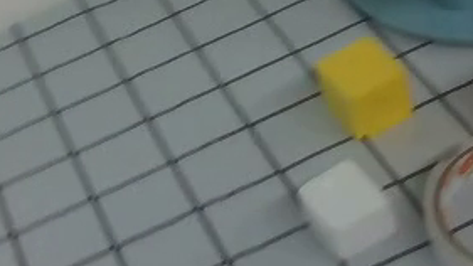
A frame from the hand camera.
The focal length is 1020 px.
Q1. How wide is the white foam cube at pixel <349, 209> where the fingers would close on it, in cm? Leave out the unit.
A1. 3.7

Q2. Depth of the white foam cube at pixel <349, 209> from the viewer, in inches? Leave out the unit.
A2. 18.7

